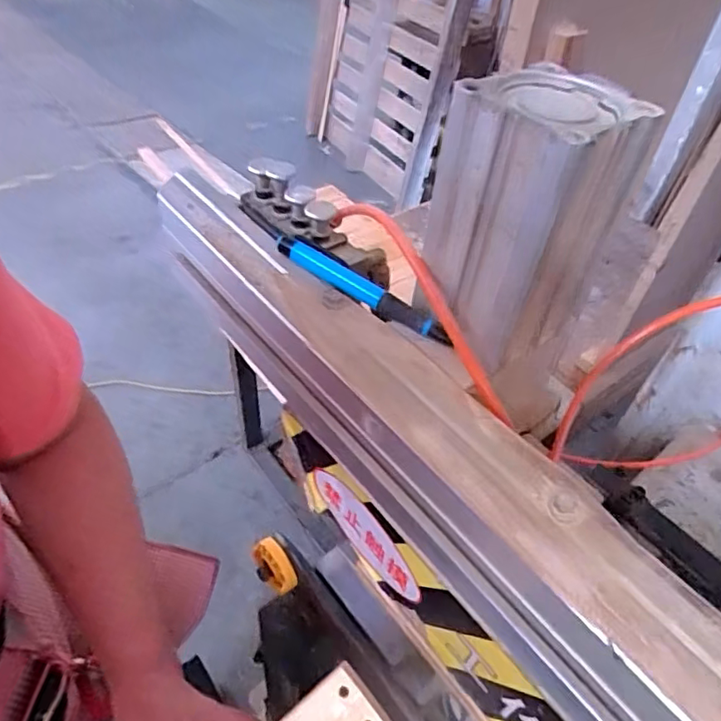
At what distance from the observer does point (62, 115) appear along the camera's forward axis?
229.0cm

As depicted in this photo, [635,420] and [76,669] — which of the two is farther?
[635,420]

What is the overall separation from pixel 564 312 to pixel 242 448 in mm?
1374

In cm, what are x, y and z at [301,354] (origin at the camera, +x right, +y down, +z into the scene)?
(-3.4, -0.4, 31.5)

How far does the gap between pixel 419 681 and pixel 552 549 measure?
25.0cm

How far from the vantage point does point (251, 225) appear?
354 millimetres

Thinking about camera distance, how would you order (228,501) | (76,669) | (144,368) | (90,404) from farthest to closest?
(144,368)
(228,501)
(76,669)
(90,404)

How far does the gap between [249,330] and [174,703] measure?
0.230 metres

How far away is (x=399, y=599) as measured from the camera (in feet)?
1.141

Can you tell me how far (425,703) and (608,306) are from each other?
1.061 m

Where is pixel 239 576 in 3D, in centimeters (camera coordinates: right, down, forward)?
(-29.0, 52.0, 133.9)

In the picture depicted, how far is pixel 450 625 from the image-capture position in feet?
1.008

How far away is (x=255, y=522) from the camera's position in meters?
1.429

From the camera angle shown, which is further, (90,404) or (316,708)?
(90,404)

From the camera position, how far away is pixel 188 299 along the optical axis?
1887 mm

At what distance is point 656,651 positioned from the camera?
0.650 feet

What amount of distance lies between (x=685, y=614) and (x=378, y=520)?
163mm

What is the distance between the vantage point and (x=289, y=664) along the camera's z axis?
486mm

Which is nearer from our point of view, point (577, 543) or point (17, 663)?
point (577, 543)

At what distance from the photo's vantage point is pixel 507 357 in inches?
11.49

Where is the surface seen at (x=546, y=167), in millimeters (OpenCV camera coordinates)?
(74, -77, 223)

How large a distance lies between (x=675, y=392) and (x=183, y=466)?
1221 mm

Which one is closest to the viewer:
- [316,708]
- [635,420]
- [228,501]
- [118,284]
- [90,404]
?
[316,708]
